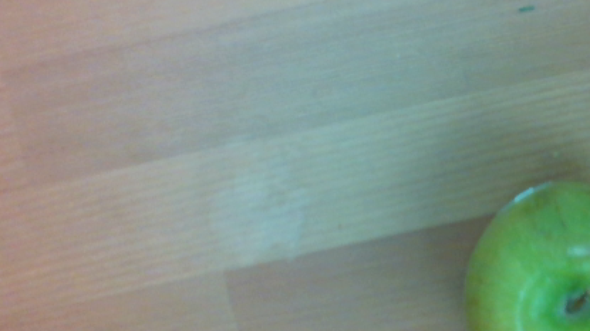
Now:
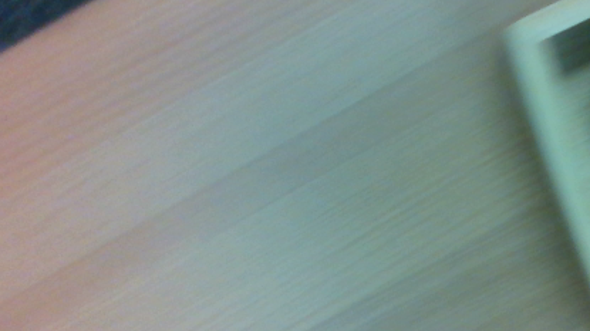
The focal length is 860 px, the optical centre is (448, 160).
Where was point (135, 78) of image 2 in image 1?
out of view
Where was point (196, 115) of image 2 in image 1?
out of view
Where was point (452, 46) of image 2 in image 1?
out of view
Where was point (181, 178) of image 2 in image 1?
out of view
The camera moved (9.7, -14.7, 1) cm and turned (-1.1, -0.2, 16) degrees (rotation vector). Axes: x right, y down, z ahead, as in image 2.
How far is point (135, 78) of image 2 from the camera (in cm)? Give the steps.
Match in image 1: out of view, so can't triangulate
Estimated depth ≈ 26.8 cm
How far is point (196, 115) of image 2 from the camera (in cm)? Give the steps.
Match in image 1: out of view, so can't triangulate
Estimated depth ≈ 27.0 cm
